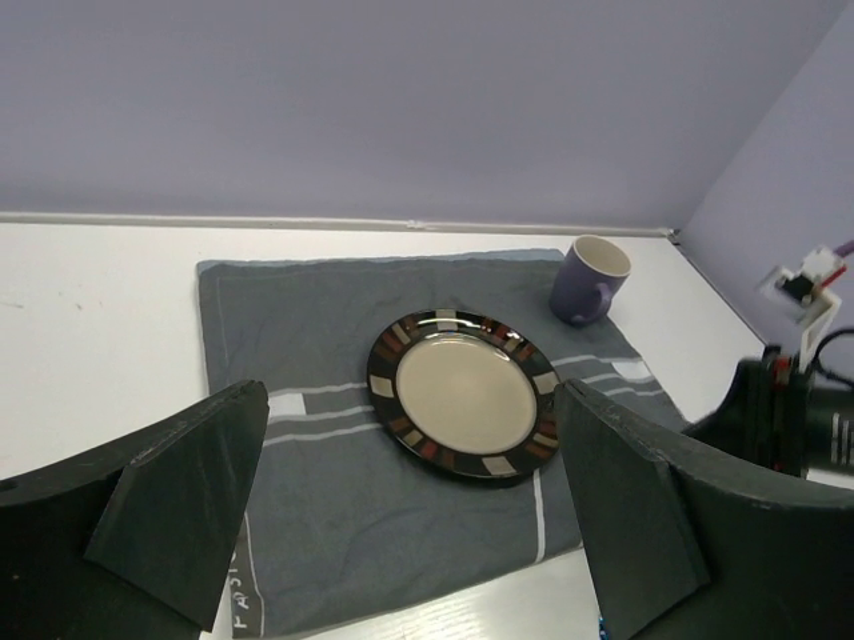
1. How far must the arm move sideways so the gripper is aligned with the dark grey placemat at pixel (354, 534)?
left: 2.3 inches
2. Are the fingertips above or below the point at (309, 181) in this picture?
below
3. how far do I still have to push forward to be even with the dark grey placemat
2.3 inches
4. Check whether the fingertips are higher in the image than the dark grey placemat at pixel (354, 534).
yes
